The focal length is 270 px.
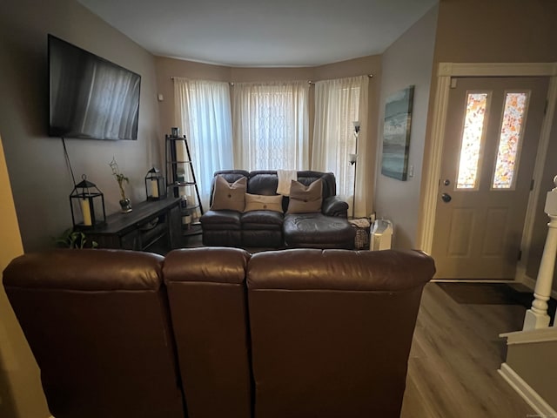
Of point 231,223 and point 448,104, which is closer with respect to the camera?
point 448,104

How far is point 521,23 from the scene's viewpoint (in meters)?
2.42

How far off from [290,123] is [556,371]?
4.10m

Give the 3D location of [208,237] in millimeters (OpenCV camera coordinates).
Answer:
(-943, 381, 3678)

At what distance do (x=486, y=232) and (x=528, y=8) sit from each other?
2.03m

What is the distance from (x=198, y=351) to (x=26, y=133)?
1.96m

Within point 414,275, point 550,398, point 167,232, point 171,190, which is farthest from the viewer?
point 171,190

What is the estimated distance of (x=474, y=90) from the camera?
2.55 meters

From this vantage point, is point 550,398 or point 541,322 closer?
point 550,398

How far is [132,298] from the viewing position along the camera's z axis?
3.34 ft

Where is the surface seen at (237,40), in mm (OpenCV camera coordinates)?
(-511, -2080, 3373)

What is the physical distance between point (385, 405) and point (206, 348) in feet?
2.73

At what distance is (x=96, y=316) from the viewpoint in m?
1.06

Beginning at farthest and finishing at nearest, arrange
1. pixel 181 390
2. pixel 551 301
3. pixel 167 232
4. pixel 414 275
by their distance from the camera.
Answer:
pixel 167 232, pixel 551 301, pixel 181 390, pixel 414 275

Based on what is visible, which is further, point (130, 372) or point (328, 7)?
point (328, 7)

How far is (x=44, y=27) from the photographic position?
6.70 ft

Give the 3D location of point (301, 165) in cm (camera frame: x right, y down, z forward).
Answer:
(40, -74, 471)

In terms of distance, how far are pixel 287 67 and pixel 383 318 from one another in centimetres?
442

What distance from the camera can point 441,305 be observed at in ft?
8.07

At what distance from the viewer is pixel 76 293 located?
3.35ft

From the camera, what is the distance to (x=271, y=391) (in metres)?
1.19

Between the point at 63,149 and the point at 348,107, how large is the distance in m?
3.61

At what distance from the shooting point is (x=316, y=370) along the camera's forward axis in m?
1.14
